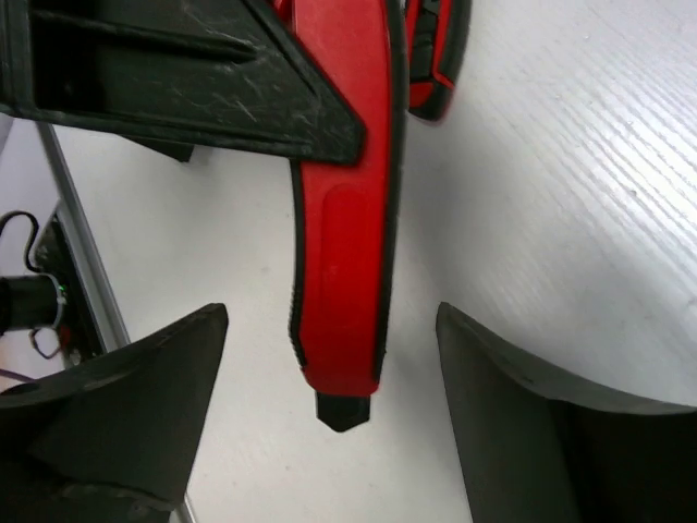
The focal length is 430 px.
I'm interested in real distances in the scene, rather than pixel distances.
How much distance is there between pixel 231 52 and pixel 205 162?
27.1cm

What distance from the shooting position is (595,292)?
7.52 inches

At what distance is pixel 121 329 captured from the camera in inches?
17.57

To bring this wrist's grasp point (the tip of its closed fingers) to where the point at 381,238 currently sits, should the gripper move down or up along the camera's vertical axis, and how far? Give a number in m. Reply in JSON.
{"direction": "up", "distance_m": 0.025}

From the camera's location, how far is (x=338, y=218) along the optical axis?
120 millimetres

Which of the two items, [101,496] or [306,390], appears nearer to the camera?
[101,496]

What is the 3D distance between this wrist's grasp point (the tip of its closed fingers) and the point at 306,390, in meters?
0.162

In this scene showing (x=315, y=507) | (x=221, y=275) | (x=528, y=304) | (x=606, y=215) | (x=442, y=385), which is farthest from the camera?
(x=221, y=275)

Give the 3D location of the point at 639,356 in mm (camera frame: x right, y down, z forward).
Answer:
(125, 38, 182)

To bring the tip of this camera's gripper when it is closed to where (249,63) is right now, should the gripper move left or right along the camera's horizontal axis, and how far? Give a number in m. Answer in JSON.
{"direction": "left", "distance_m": 0.018}

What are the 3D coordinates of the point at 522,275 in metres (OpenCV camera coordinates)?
(0.085, 0.003, 0.209)

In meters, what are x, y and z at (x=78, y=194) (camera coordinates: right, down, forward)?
(-0.321, -0.087, 0.502)

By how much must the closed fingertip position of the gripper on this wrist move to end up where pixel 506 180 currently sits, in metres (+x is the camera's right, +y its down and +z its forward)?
(0.086, -0.060, 0.063)

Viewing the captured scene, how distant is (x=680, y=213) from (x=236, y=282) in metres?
0.278

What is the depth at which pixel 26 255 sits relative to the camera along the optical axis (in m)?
0.582

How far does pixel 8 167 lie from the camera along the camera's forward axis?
24.99 inches

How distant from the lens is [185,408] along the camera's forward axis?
112 millimetres

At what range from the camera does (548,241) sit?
202 millimetres

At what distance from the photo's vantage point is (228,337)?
1.123 ft

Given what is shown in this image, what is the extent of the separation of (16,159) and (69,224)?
8.08 inches

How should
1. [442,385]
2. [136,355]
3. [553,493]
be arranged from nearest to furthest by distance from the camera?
[553,493]
[136,355]
[442,385]

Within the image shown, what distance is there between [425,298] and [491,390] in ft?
0.484

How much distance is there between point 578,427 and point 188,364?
0.093 meters

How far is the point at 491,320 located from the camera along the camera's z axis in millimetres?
219

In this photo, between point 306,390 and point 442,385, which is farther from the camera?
point 306,390

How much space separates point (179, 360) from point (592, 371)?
177mm
